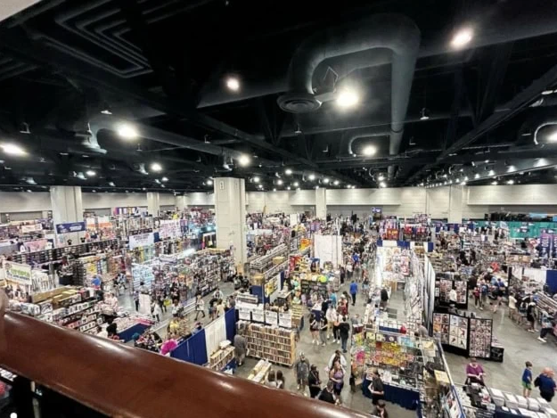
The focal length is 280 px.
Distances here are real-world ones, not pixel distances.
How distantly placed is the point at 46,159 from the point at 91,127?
24.5 feet

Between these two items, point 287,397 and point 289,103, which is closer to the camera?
point 287,397

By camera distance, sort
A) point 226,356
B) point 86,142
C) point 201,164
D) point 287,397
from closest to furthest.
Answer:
point 287,397, point 86,142, point 226,356, point 201,164

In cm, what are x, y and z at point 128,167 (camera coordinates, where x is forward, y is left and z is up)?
(1442, 771, 216)

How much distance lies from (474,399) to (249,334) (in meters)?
5.94

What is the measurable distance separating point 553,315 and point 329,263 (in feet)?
28.6

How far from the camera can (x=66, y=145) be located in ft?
23.3

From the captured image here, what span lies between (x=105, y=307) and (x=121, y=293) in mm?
5416

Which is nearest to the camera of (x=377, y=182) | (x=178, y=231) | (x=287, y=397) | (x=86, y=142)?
(x=287, y=397)

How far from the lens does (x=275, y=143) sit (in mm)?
7031

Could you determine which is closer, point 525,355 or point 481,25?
point 481,25

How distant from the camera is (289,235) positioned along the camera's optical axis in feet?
71.3

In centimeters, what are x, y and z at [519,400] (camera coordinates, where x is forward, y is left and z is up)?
(579, -492, -392)

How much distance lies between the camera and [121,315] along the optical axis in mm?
10011

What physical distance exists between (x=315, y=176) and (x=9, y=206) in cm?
3005

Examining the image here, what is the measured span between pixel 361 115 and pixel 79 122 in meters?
5.85

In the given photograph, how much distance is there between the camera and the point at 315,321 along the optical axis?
9.82 metres

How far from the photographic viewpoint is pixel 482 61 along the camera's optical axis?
4.24 metres

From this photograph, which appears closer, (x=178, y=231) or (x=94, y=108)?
(x=94, y=108)

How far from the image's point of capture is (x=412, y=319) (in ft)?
28.8

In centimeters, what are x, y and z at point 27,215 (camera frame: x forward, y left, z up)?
(3004, 2706, -67)

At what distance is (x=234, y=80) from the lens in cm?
402

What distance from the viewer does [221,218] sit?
1644 centimetres
